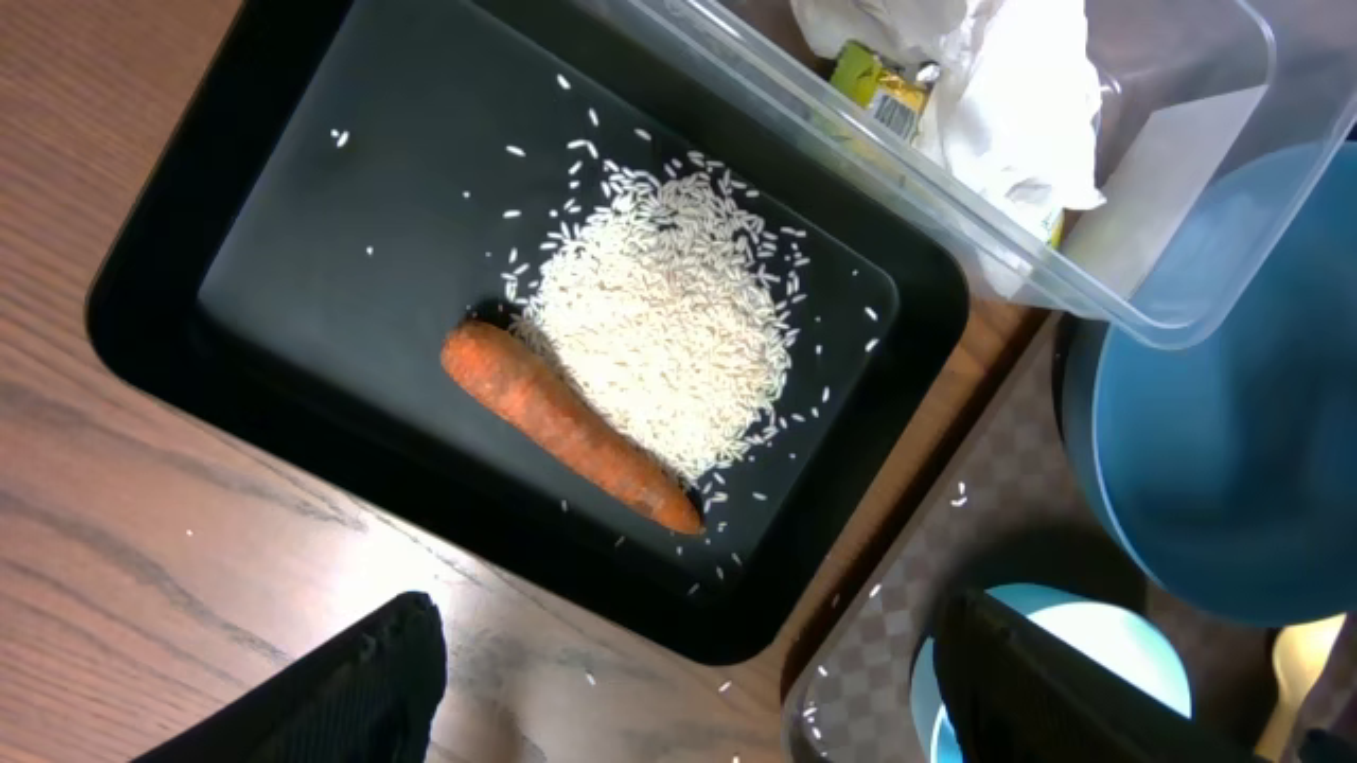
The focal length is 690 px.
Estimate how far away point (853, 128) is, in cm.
19.8
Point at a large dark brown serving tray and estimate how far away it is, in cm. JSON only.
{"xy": [270, 327], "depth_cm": 26.7}
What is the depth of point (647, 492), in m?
0.280
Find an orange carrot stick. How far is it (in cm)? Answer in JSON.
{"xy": [492, 367], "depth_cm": 25.2}
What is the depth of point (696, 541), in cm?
30.2
